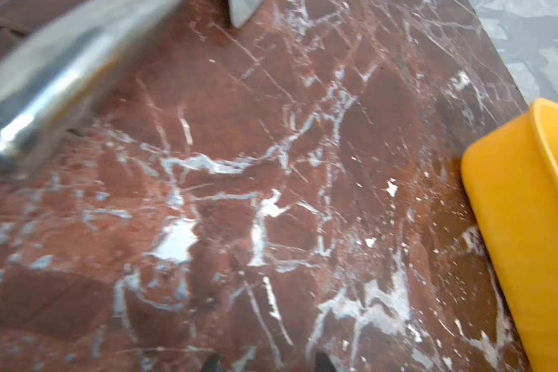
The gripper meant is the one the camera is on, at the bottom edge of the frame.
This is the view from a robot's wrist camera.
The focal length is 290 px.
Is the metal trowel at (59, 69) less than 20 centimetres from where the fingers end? Yes.
